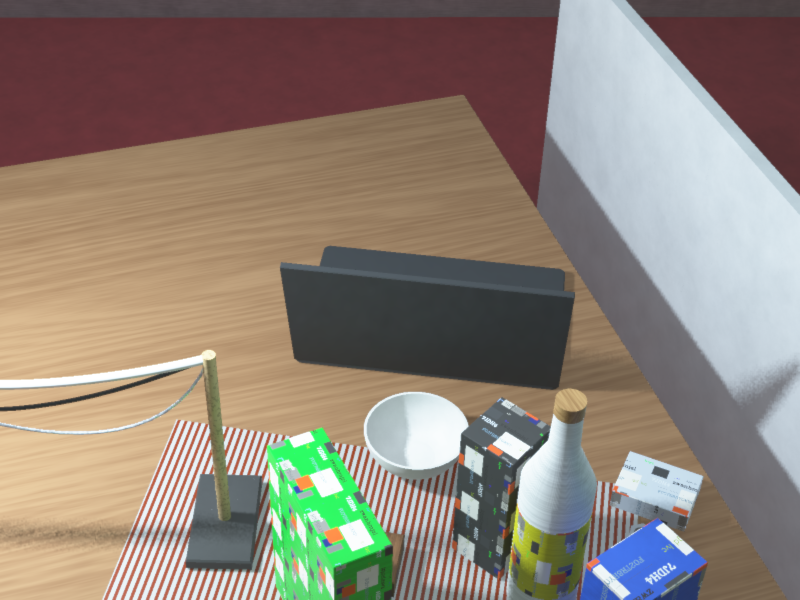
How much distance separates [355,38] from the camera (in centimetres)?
393.0

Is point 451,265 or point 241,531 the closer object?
point 241,531

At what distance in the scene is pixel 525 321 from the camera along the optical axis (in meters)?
1.549

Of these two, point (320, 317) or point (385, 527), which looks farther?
point (320, 317)

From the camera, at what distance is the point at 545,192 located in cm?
236.2

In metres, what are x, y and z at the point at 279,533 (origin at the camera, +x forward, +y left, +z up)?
(1.347, 0.123, -0.238)

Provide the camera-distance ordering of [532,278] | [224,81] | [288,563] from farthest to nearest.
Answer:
[224,81]
[532,278]
[288,563]

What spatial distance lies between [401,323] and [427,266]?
25.9 centimetres

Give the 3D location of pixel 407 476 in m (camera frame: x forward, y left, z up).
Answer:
(1.521, -0.009, -0.203)

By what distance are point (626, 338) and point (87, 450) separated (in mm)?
933

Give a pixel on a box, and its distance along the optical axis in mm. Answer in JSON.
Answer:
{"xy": [323, 526], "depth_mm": 1215}

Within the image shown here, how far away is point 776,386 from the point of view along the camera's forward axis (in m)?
1.706

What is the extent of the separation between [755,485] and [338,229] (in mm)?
684

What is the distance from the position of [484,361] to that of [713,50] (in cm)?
256.5

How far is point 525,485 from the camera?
4.286 ft

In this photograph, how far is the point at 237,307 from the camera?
178.0cm

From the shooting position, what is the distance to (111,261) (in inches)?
72.67

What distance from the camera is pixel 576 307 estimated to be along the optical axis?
179.6 centimetres

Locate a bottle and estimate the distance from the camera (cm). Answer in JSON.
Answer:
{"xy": [553, 510], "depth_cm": 129.1}
